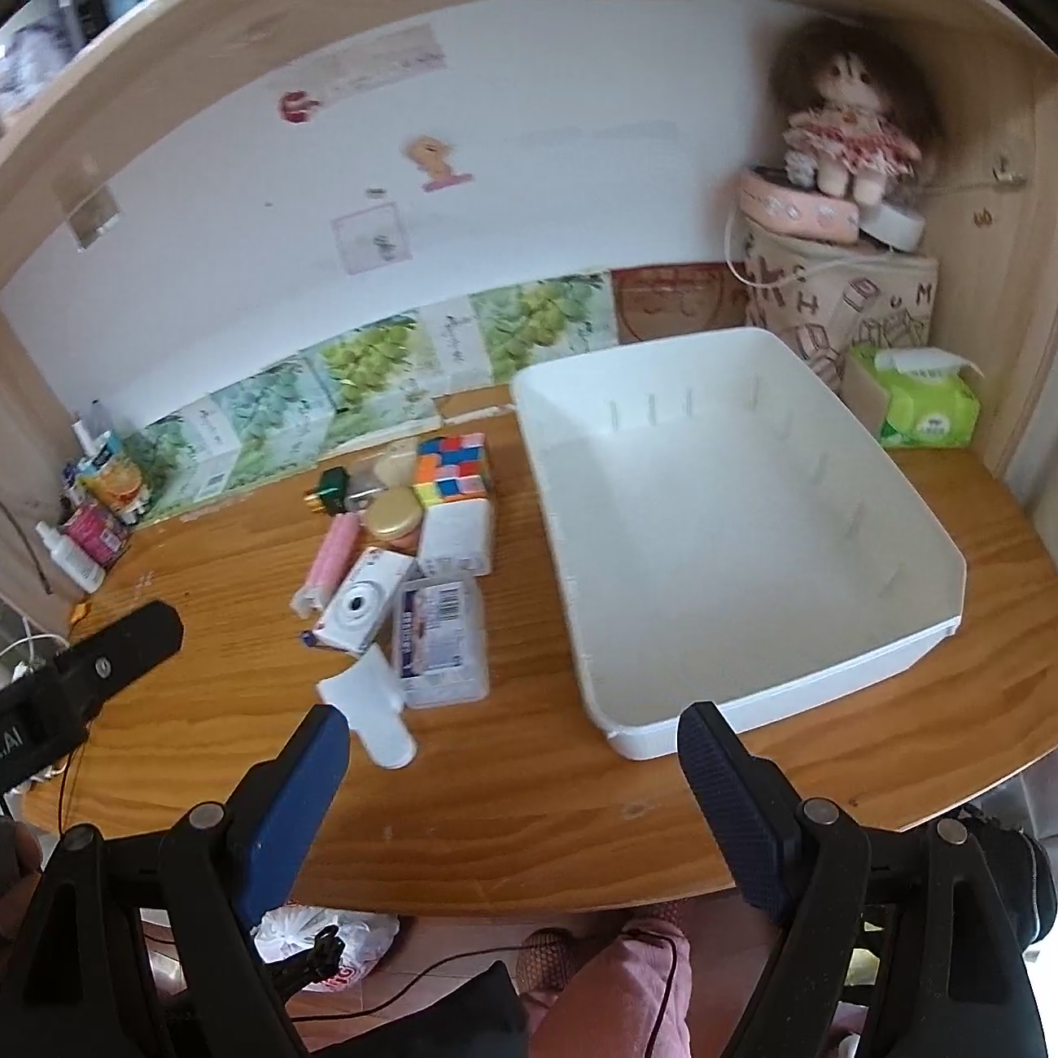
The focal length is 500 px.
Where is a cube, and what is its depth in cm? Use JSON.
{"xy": [451, 472], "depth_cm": 39.6}
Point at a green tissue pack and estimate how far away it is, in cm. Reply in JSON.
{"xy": [912, 398], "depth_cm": 33.3}
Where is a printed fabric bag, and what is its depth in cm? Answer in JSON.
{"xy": [876, 295], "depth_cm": 33.9}
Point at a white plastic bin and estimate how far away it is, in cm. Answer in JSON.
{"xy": [745, 556], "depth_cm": 35.4}
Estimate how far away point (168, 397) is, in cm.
54.5
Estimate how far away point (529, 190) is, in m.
0.402
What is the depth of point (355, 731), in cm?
32.5
